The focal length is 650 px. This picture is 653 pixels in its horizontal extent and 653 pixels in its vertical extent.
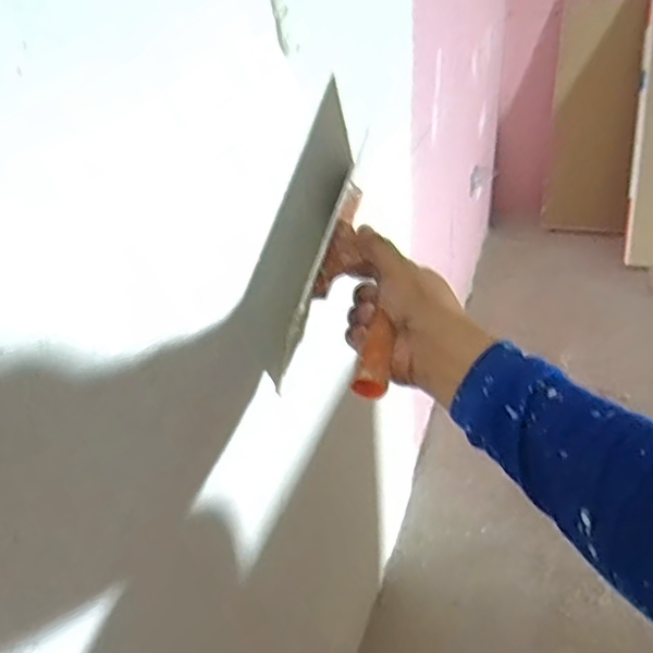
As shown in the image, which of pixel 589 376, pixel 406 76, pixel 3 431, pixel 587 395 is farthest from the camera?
pixel 589 376

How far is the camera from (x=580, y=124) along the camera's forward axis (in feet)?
5.77

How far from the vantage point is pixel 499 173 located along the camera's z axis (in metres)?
1.95

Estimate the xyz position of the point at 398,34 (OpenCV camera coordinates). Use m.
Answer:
(0.090, -0.362, 0.801)

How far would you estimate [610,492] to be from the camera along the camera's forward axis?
0.34m

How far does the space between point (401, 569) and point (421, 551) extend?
46mm

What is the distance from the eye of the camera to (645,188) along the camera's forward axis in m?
1.69

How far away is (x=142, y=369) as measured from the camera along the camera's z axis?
1.074 ft

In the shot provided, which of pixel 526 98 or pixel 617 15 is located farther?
pixel 526 98

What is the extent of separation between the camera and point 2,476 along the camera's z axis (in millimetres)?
244

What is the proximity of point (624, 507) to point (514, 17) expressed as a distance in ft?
5.92

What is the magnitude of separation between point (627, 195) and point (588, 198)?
10.6 centimetres

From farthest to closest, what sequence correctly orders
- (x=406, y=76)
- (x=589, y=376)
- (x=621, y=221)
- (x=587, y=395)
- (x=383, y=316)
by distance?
1. (x=621, y=221)
2. (x=589, y=376)
3. (x=406, y=76)
4. (x=383, y=316)
5. (x=587, y=395)

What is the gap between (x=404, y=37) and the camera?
799 mm

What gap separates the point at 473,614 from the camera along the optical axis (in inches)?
34.47

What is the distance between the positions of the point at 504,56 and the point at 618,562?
5.874 ft

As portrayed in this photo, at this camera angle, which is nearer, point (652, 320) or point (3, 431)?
point (3, 431)

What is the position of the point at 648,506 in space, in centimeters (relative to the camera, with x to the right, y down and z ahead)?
(16.3, 9.1, 32.8)

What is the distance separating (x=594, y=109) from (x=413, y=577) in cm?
134.9

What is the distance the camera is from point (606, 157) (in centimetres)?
173.4

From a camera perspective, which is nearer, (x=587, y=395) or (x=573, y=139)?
(x=587, y=395)

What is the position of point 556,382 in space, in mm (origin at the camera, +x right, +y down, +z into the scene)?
(137, 33, 384)

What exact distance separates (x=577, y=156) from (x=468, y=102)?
54.7 centimetres
